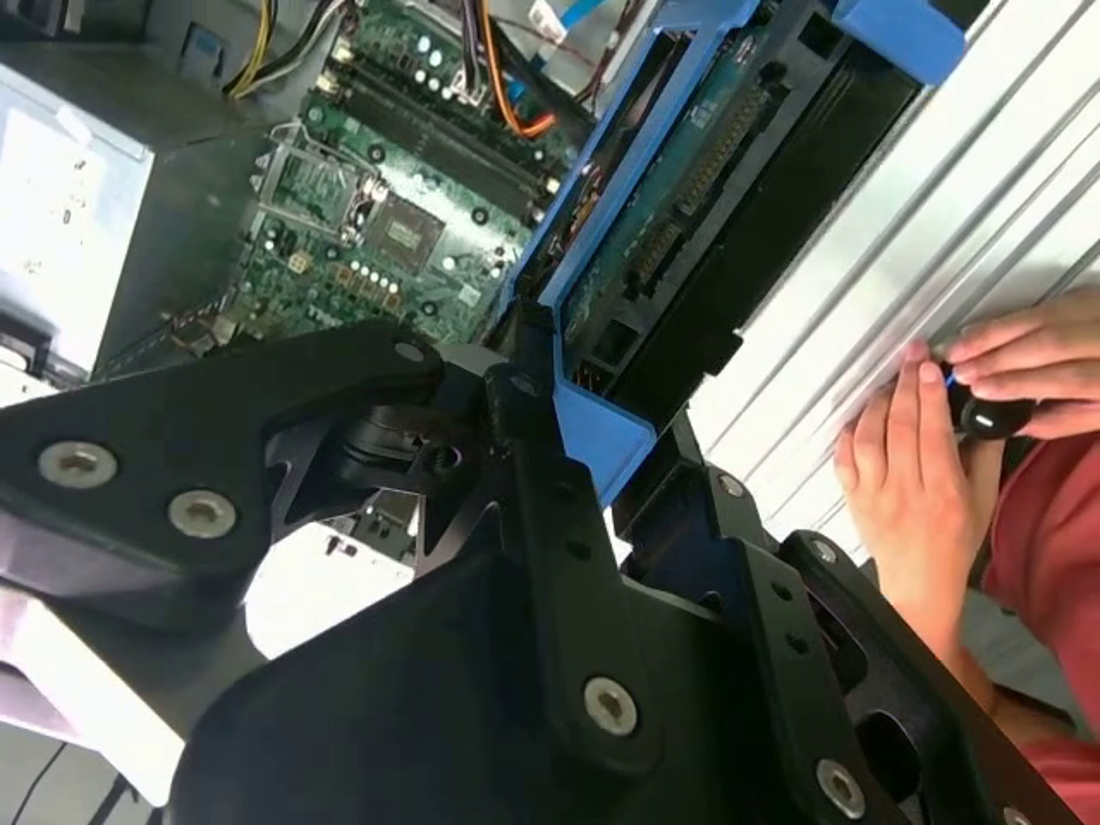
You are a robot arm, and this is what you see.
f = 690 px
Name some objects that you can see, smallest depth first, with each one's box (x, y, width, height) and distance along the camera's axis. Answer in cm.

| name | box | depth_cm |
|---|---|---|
| metal power supply | [0, 43, 266, 335] | 31.0 |
| green motherboard | [222, 0, 349, 344] | 44.2 |

